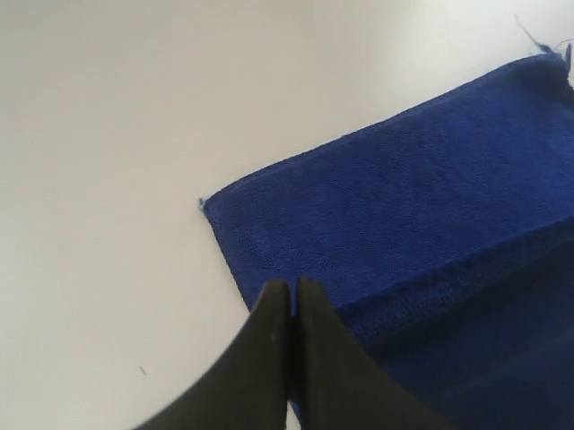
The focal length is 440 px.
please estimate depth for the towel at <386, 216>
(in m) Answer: 0.288 metres
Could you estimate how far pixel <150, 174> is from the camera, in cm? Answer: 31.7 centimetres
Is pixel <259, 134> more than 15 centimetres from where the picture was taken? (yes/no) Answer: Yes
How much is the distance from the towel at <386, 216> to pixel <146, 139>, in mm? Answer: 182 millimetres
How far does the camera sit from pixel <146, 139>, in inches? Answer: 12.9 inches
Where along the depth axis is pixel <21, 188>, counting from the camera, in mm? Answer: 313 millimetres
